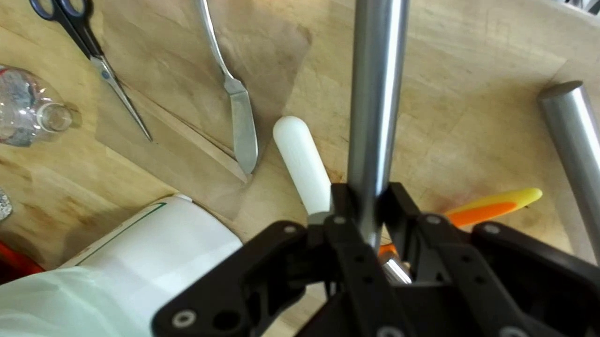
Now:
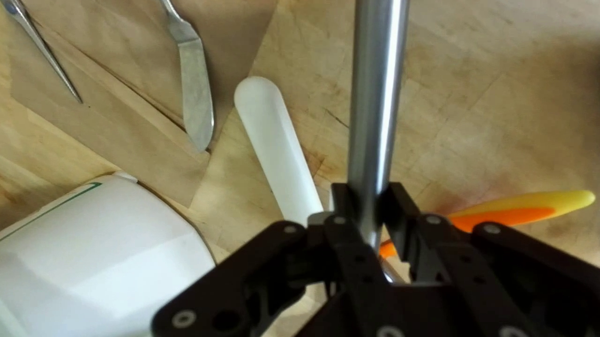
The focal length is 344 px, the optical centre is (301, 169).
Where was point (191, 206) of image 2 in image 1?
[236, 219]
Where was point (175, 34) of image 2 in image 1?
[228, 89]
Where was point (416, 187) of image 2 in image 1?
[416, 193]
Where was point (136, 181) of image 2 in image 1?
[191, 201]
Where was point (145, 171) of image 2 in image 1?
[198, 192]
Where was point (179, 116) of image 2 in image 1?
[229, 148]
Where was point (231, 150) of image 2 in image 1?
[269, 172]
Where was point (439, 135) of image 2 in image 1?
[429, 152]
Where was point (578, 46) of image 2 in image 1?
[519, 86]
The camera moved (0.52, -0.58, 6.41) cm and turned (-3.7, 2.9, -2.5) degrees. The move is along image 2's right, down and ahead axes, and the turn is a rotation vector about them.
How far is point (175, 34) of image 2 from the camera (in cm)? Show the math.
Same point in image 1: (228, 89)
Lens distortion: small
With the camera's turn undone = (228, 89) rotated by (3.7, -2.9, 2.5) degrees = (212, 60)
Disparity in x = 212 − 175 = 37 px
Pixels from centre = 212 − 301 = -89 px
Depth = (focal length × move right − pixels from centre × move ahead) ÷ disparity = (344 × 0.52 − (-89) × 6.41) ÷ 37 = (178.88 − (-570.49)) ÷ 37 = 749.37 ÷ 37 = 20.3 cm
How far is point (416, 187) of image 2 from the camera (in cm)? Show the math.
Same point in image 1: (416, 193)
Lens distortion: small
With the camera's turn undone = (416, 193) rotated by (3.7, -2.9, 2.5) degrees = (396, 175)
Disparity in x = 396 − 416 = -20 px
Pixels from centre = 396 − 301 = 95 px
Depth = (focal length × move right − pixels from centre × move ahead) ÷ disparity = (344 × 0.52 − 95 × 6.41) ÷ (-20) = (178.88 − 608.95) ÷ (-20) = -430.07 ÷ (-20) = 21.5 cm
